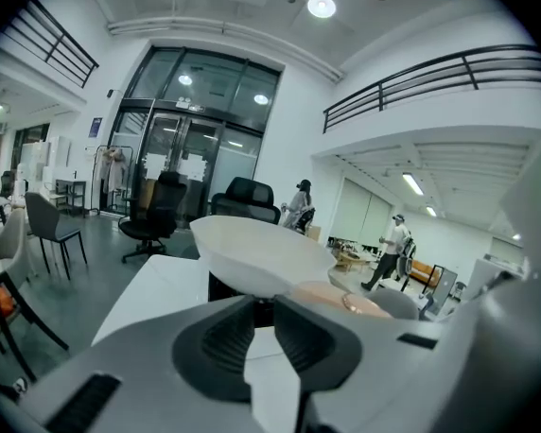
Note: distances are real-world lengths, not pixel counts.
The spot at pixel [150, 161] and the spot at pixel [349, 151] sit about 4.06 meters from each other.
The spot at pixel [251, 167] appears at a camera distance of 3.09 meters.
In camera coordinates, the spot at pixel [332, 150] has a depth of 2.73 meters.
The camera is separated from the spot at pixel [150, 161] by 2.37 meters.
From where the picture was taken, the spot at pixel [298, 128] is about 3.00 meters away.
